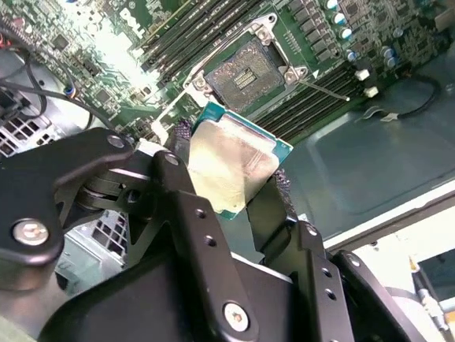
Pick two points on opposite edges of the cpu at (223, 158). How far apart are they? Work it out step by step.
Physical span ≈ 4.2 cm
Edge pixels: (190, 136), (262, 185)
Apparent span = √((262 − 190)² + (185 − 136)²) = 87 px
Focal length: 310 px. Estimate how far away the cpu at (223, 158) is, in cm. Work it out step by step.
Depth = focal length × physical span ÷ apparent span = 310 × 4.2 ÷ 87 = 15.0 cm
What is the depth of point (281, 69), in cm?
28.9
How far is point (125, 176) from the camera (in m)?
0.10
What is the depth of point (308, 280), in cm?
8.8
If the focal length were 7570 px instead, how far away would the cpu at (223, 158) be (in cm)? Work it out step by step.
Depth = focal length × physical span ÷ apparent span = 7570 × 4.2 ÷ 87 = 365.4 cm
